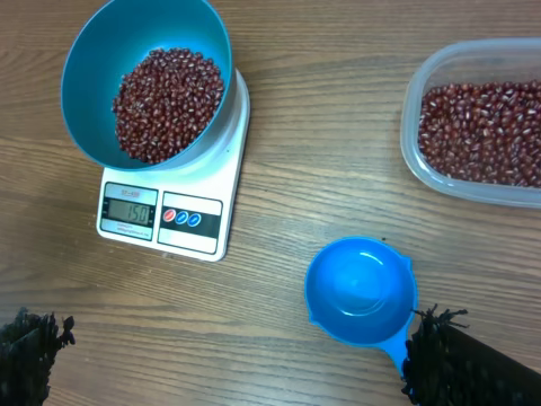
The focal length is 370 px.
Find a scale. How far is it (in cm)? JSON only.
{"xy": [167, 206], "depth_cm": 38.5}
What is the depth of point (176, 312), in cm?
39.0
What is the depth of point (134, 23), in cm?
35.3
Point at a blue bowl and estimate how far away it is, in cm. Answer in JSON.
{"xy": [134, 27], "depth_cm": 35.8}
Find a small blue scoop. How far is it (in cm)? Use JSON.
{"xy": [360, 276], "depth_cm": 31.6}
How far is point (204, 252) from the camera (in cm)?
37.2
